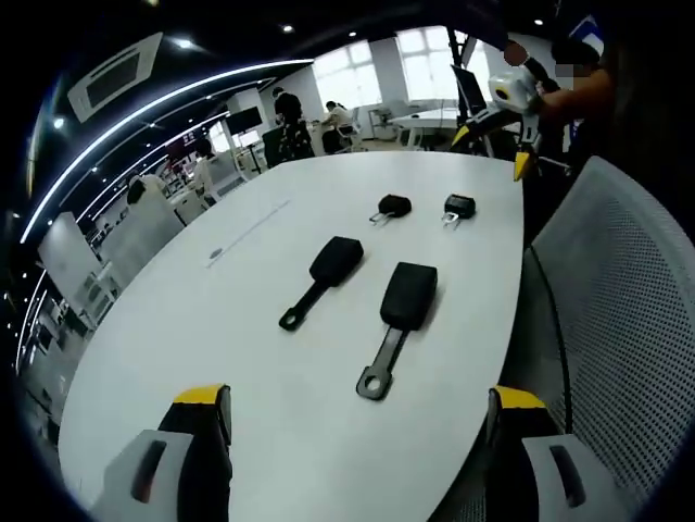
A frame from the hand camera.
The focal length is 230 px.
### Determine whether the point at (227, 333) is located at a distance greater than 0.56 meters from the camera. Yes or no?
No.

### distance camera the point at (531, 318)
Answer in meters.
~0.202 meters.

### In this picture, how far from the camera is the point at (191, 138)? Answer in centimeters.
~345.6 centimeters.

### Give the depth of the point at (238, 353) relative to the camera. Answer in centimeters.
~26.0 centimeters.

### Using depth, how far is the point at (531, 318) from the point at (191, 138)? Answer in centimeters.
~598.6 centimeters.

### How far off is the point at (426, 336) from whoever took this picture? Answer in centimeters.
~22.7 centimeters.

